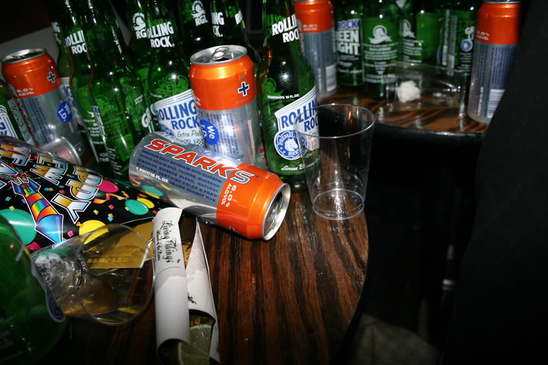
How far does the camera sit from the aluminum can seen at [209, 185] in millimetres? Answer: 502 mm
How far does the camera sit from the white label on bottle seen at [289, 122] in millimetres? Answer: 537 mm
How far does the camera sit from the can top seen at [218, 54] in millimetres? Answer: 522 mm
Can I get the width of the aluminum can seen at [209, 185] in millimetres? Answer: 59 mm
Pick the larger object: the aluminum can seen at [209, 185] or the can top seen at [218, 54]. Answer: the aluminum can
